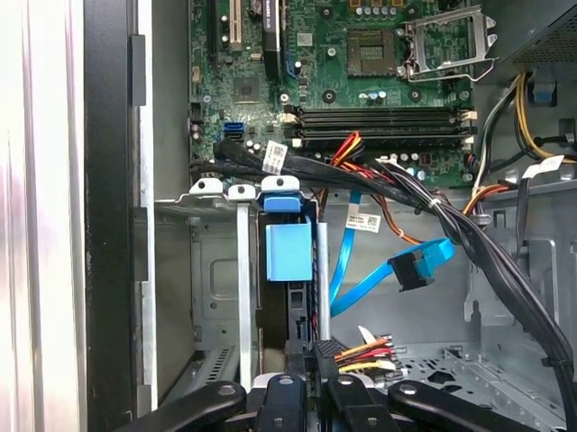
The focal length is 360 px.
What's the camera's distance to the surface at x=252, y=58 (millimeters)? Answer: I'd say 306 mm.
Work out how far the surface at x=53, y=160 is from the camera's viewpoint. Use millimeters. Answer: Roughly 324 mm.
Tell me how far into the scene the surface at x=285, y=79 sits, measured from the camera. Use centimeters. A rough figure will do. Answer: It's roughly 31 cm from the lens.
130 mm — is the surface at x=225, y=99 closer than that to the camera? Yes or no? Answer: no
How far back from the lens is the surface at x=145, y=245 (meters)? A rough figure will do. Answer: I'd estimate 0.15 m.
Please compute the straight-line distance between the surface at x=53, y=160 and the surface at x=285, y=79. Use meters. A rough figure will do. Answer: Best guess: 0.22 m.
